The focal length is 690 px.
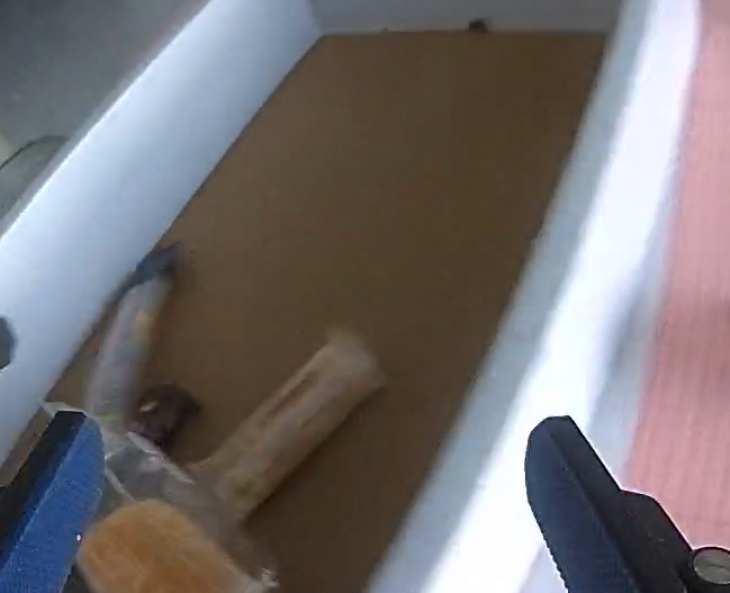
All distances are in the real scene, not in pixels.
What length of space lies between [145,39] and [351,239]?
2.035 m

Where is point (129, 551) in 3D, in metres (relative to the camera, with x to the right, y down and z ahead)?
(-0.082, 0.093, 0.227)

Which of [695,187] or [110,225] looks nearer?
[695,187]

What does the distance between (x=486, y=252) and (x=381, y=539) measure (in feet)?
0.483

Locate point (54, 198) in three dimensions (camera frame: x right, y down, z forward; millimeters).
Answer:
(-181, -56, 375)

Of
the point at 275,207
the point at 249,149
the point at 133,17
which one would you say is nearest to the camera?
the point at 275,207

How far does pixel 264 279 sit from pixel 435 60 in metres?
0.192

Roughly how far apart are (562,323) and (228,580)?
0.452 feet

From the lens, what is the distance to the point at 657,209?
317 millimetres

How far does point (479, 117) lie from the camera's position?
1.310 ft

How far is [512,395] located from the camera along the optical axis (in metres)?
0.186

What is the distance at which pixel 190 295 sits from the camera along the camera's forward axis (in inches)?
15.59

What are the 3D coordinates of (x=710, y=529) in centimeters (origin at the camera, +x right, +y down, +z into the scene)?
(13.0, 8.9, 22.8)

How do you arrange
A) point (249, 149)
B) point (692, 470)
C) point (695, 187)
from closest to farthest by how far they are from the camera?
point (692, 470)
point (695, 187)
point (249, 149)

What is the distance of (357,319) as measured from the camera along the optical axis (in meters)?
0.345

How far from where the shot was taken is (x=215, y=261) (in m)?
0.407

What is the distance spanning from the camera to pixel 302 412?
12.42 inches

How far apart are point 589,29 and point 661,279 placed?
0.194 m

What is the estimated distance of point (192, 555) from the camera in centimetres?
22.6

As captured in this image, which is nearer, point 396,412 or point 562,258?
point 562,258

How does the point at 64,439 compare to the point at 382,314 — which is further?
the point at 382,314

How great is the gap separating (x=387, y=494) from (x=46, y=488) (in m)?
0.210

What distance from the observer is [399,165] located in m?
0.400
